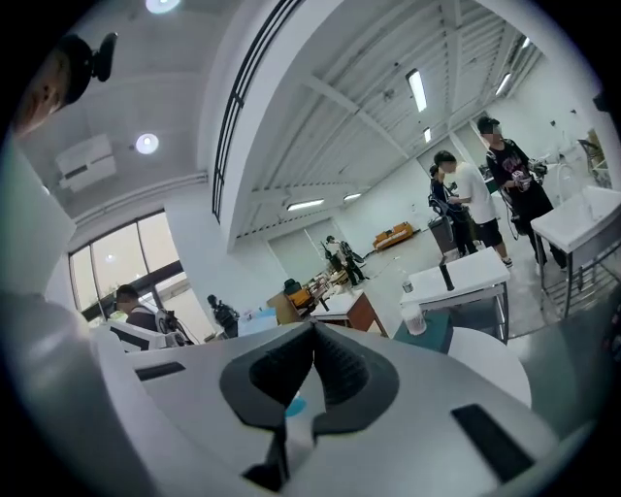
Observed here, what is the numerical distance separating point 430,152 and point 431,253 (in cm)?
400.8

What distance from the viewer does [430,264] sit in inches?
106.34

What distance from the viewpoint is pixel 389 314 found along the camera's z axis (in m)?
2.188

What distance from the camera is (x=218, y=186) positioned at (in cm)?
295.7

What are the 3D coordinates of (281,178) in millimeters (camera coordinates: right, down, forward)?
(-597, -1436, 2689)

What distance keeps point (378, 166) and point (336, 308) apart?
16.720 ft

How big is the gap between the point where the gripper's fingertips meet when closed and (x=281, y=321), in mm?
4436

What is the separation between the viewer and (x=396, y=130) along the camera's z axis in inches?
107.56

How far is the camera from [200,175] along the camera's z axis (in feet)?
11.887

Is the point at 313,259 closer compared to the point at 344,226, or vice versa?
the point at 313,259

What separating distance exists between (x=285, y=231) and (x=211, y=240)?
96.00 inches

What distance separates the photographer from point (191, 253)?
3.368 metres

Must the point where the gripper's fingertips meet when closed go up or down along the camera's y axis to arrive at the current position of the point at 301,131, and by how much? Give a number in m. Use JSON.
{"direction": "up", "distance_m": 1.795}

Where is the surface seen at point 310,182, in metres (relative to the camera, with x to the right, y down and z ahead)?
(-0.055, -1.718, 3.510)

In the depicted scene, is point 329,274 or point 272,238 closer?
point 272,238

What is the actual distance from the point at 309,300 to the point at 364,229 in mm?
3880

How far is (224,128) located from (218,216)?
2.463 m

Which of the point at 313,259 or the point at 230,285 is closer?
the point at 230,285

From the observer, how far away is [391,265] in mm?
4094

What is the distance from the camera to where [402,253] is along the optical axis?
14.402 ft

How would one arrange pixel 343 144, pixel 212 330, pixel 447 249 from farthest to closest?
pixel 212 330, pixel 343 144, pixel 447 249

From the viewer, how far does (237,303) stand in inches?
143.86

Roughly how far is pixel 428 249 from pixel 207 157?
666.7 centimetres

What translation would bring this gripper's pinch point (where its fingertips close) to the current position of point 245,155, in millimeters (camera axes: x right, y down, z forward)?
(-795, -1192, 1382)

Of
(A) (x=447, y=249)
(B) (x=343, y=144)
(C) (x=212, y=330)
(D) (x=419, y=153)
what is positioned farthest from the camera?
(D) (x=419, y=153)

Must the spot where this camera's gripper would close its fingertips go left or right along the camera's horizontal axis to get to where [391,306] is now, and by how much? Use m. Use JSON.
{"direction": "right", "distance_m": 1.422}

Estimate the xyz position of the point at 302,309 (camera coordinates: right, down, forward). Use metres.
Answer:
(-0.301, 1.756, 4.262)
